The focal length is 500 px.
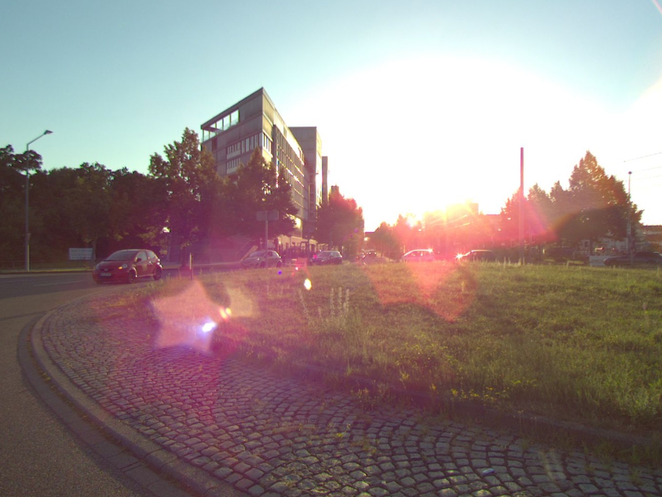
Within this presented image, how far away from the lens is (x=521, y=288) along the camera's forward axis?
1247cm

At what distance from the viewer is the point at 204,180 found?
5081cm

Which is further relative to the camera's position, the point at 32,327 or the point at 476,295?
the point at 476,295

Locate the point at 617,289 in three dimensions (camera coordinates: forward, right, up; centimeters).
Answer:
(1182, 675, -93)

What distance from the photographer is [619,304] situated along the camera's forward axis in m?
9.23

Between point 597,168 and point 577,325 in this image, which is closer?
point 577,325

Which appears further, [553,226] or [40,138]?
[553,226]

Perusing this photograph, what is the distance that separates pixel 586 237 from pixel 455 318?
2708 inches

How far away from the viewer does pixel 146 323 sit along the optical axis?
352 inches

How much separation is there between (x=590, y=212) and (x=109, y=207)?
186ft

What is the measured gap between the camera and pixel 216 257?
75.2m

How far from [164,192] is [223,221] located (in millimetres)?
6052

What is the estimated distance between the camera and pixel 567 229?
71.8 m

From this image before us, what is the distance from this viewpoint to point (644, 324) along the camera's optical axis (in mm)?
7130

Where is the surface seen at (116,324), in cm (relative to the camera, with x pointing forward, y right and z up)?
(899, -385, -132)

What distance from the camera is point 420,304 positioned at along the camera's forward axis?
10114mm

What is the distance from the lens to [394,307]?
968 centimetres

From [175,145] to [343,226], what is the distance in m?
35.9

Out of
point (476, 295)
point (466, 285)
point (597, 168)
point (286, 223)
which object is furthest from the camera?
point (597, 168)

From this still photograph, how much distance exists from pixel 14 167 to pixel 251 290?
70075 millimetres

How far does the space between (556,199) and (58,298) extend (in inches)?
2645

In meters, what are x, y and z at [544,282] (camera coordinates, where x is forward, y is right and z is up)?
(14.09, 6.00, -0.92)

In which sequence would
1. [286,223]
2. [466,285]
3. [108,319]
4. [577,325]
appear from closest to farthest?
1. [577,325]
2. [108,319]
3. [466,285]
4. [286,223]
